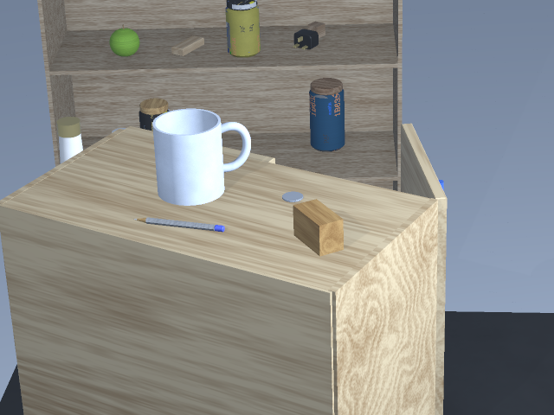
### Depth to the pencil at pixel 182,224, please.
Approximately 165cm.

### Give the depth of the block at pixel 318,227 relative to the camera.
Approximately 158cm.

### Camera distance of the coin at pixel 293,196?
Approximately 171cm.

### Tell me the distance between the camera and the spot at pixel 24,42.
Approximately 571cm.

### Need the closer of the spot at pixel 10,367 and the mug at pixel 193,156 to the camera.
The mug at pixel 193,156.

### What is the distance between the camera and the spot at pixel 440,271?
Approximately 174cm.

